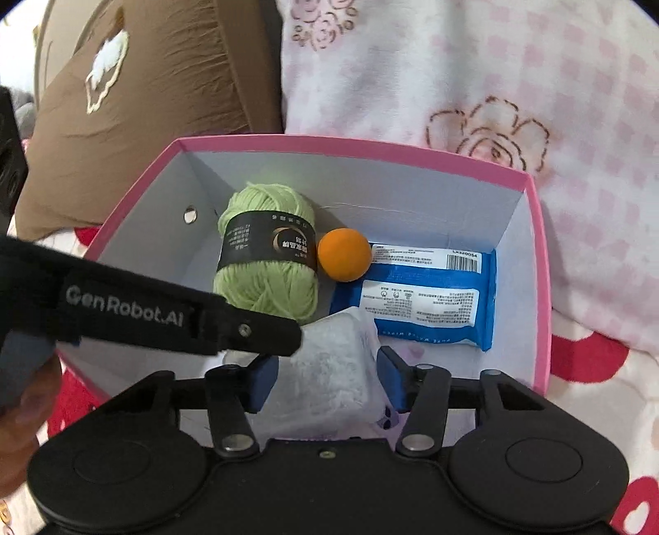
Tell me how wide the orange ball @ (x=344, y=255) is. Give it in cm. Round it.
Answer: approx. 4 centimetres
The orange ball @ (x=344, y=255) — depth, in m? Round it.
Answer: approx. 0.19 metres
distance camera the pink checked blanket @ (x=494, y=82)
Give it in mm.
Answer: approx. 132 millimetres
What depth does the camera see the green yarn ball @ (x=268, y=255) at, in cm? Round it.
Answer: approx. 17 centimetres
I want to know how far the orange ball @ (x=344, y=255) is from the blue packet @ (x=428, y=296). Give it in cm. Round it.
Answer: approx. 6 centimetres
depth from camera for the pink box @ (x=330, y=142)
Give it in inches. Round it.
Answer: approx. 7 inches
